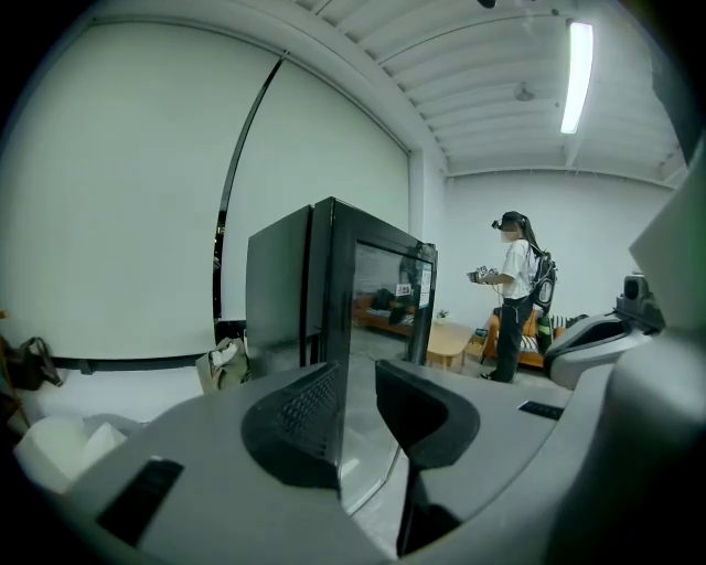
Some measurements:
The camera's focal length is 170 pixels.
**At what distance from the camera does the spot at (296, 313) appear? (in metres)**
0.198 m

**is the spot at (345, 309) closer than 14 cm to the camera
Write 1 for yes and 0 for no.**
0

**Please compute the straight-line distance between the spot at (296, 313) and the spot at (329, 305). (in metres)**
0.056 m

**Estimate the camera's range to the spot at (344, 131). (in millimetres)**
1100 mm

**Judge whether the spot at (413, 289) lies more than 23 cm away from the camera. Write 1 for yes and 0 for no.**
1

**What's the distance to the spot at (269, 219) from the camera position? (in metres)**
0.852 m

